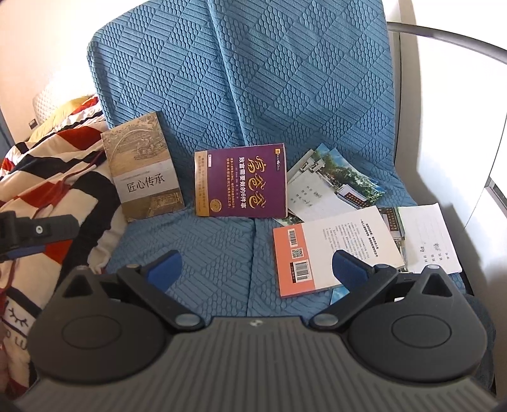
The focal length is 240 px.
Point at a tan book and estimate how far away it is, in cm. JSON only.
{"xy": [141, 166], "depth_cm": 53.2}
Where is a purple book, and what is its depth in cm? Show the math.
Position in the image: (243, 182)
Opposite edges: (239, 147), (241, 216)
Apparent size = √((241 − 239)² + (216 − 147)²) = 69 px
Actual size ≈ 14.6 cm
Distance = focal length × actual size / apparent size = 240 × 14.6 / 69 = 50.8 cm
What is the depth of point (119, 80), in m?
0.454
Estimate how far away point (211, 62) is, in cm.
42.2
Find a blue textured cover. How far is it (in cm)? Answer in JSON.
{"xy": [300, 73], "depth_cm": 42.4}
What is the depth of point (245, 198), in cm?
49.0
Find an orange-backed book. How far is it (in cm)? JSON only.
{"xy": [305, 248], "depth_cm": 39.6}
